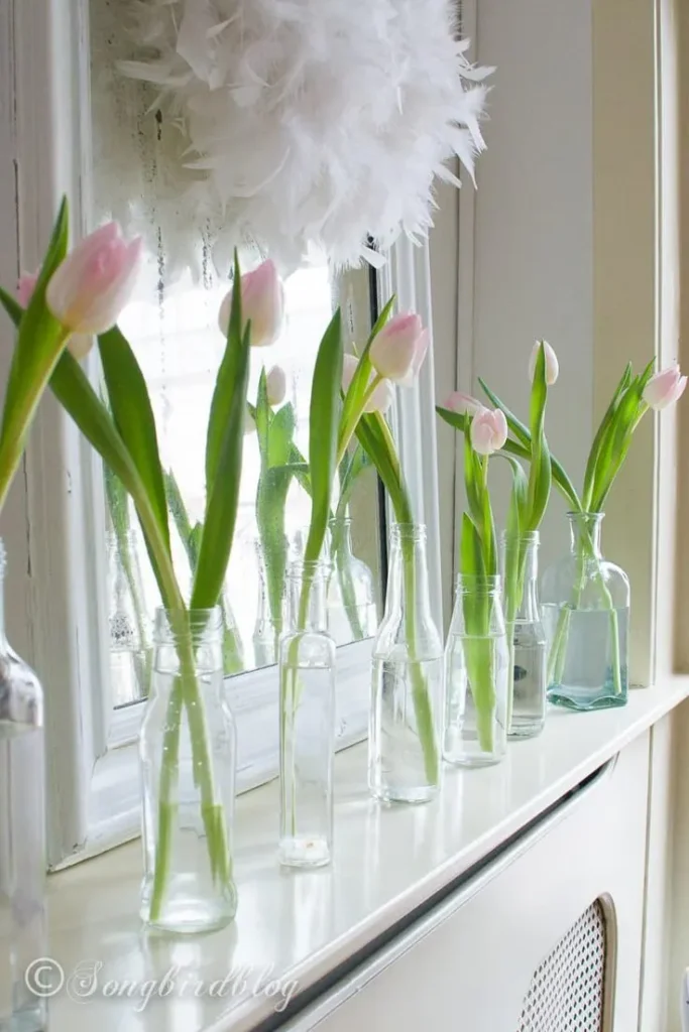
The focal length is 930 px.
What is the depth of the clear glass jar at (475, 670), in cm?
80.2
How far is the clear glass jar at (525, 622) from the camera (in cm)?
89.1
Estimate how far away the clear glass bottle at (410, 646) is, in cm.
71.5
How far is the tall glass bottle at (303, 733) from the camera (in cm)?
58.7
